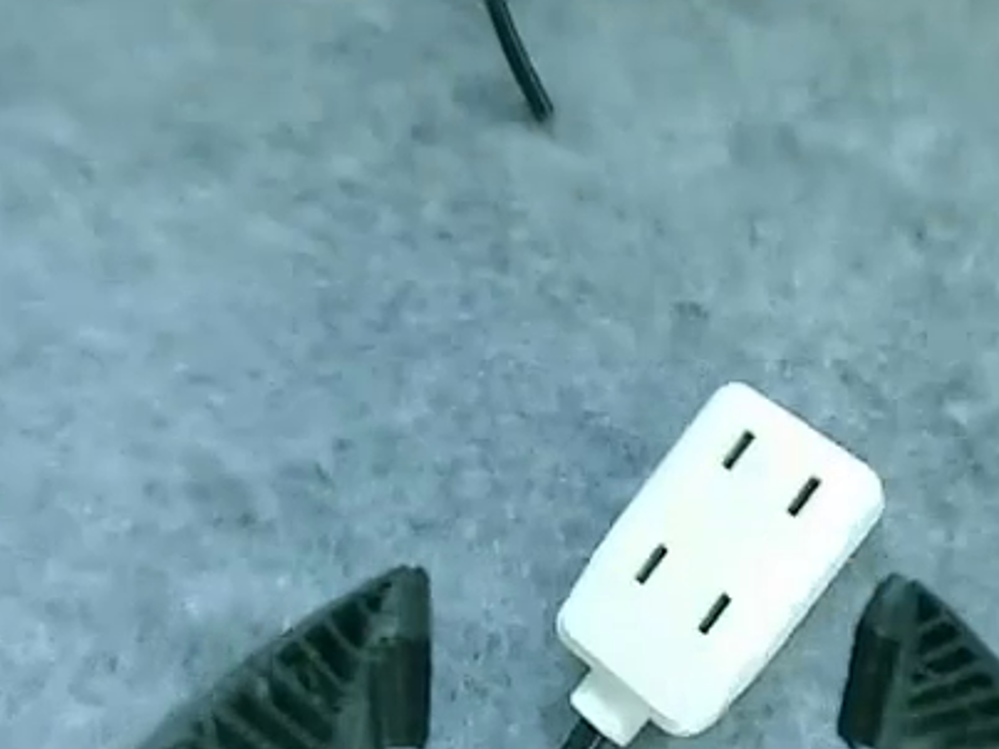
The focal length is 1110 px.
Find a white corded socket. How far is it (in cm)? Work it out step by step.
Location: (720, 556)
Endpoints: (593, 723), (814, 433)
Size in the image = √((814 - 593)² + (723 - 433)²) = 365 px
True size ≈ 5.6 cm
Depth = focal length · true size / size in the image = 1110 · 5.6 / 365 = 17.0 cm
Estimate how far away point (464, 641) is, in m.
0.194
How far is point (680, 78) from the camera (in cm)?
21.9
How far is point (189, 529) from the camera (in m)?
0.215
